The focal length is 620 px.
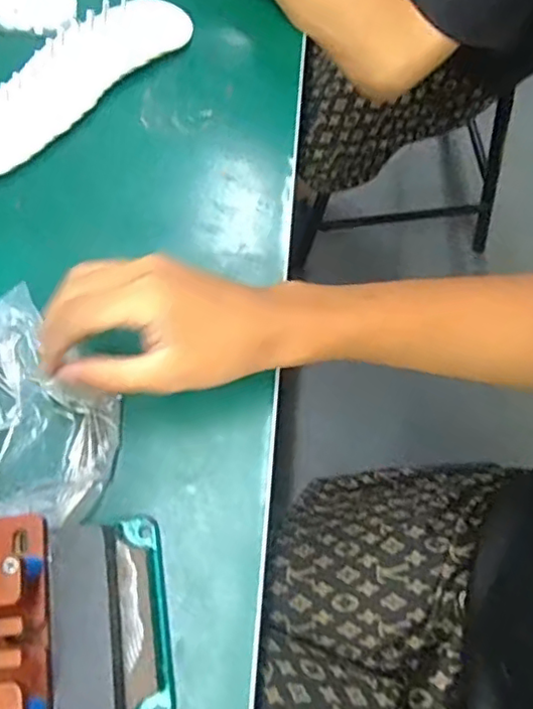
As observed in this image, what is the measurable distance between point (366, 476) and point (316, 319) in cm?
34.8

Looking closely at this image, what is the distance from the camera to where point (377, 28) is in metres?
0.47

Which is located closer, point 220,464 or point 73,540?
point 73,540

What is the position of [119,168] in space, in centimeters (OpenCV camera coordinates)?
(-11.1, -13.9, 44.6)

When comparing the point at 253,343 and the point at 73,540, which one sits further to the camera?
the point at 253,343

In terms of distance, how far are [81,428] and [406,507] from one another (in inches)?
12.01

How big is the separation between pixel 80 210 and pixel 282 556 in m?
0.33

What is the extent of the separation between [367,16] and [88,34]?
0.21 meters

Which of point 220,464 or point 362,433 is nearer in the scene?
point 220,464

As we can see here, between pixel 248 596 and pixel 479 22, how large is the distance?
1.448ft

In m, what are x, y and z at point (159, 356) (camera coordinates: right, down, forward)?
(-0.058, 0.000, 0.320)

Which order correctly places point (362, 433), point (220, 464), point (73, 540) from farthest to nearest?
point (362, 433) > point (220, 464) > point (73, 540)

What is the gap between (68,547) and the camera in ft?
0.99

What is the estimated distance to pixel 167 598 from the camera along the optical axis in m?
0.35

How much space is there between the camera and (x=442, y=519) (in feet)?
1.74

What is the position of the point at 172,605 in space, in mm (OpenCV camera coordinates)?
(-55, 143, 351)

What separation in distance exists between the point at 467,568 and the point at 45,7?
1.830 ft

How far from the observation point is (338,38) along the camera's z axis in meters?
0.48

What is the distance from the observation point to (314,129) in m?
0.74

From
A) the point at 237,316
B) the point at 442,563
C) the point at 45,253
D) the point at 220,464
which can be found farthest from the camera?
the point at 442,563

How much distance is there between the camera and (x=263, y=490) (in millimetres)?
379

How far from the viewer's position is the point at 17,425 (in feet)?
1.25

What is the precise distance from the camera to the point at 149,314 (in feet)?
1.03
